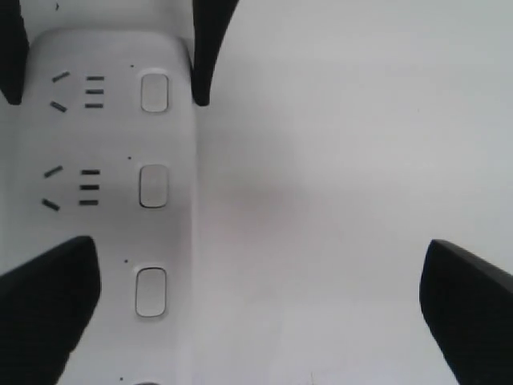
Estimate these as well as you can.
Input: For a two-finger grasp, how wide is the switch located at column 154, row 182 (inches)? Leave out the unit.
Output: 0.4
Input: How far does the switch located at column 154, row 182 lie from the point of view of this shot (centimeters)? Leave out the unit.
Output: 16.6
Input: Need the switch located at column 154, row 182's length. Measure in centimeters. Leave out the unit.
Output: 1.8
